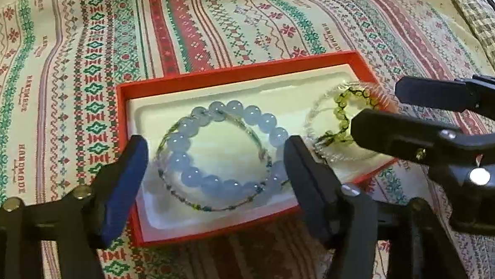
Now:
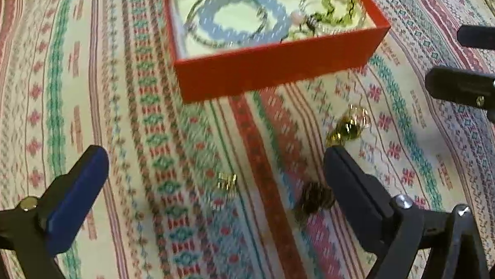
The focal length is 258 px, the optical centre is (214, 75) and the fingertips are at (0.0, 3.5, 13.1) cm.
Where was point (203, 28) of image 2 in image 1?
[175, 168]
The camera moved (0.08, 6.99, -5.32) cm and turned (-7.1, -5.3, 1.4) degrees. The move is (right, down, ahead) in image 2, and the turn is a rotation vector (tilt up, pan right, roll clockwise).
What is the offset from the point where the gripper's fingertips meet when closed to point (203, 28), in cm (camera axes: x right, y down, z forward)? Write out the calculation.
Same point in image 1: (175, 168)
Lens distortion: small
With the camera's turn undone = (175, 168) rotated by (7.1, 5.3, -1.4) degrees = (202, 133)
Parallax in y = 133 - 28 = 105 px
Pixels from centre = 133 - 75 = 58 px
Depth = (focal length * move down - pixels from centre * move ahead) / parallax = (258 * 6.99 - 58 * (-5.32)) / 105 = (1803.42 - (-308.56)) / 105 = 2111.98 / 105 = 20.1 cm
Right of the camera = (x - centre x) * depth / focal length = (203 - 214) * 20.1 / 258 = -0.9 cm
Down from the camera = (y - centre y) * depth / focal length = (28 - 75) * 20.1 / 258 = -3.7 cm
Offset = (right, down, depth) - fingertips = (-0.9, -3.7, 20.1) - (0.0, 3.5, 13.1) = (-0.9, -7.2, 7.0) cm
If I closed now, would that point be between the fingertips? no
